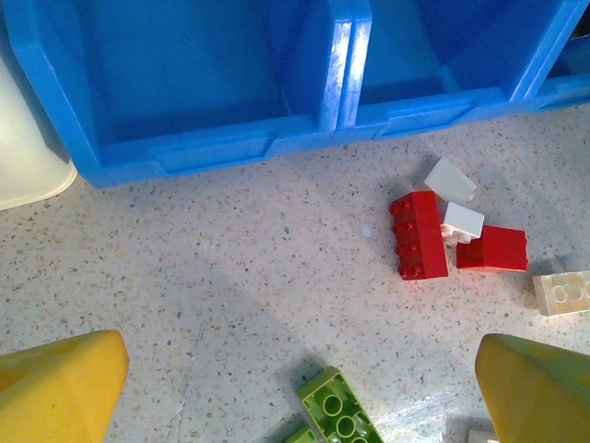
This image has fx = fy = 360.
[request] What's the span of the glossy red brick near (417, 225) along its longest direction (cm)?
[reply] 6.2 centimeters.
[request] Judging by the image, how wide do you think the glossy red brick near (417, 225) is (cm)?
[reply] 3.2 centimeters.
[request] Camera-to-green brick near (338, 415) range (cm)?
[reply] 22.7 centimeters.
